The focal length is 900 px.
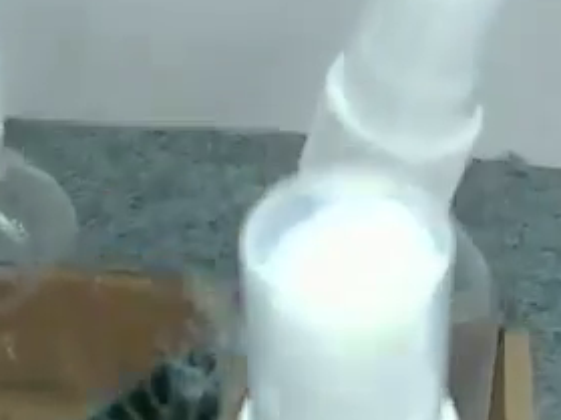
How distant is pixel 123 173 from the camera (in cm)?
31.5

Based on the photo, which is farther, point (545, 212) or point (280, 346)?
point (545, 212)

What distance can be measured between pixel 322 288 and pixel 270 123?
0.826 ft

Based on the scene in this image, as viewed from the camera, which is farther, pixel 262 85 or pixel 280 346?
pixel 262 85

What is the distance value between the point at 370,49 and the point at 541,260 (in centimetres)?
18.0

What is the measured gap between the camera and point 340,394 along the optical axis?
0.08m

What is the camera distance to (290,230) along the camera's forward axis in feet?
0.26

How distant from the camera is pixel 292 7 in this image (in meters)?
0.29

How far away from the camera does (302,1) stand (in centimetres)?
29.0

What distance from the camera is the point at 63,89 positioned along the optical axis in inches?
13.03

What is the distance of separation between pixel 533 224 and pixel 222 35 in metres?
0.12

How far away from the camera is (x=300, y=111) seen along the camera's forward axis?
31.8 cm

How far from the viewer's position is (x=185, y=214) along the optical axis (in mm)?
296

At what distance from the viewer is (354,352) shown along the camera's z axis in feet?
0.24

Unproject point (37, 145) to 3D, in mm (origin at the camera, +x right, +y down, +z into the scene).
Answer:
(-88, -23, 329)

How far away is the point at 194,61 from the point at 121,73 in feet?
0.09

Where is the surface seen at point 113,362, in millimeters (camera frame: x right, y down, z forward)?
(-42, 39, 231)

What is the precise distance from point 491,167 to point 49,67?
0.525 feet

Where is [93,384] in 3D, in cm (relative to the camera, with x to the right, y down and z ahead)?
(-4.8, 4.5, 23.5)

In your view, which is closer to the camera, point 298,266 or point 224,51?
point 298,266
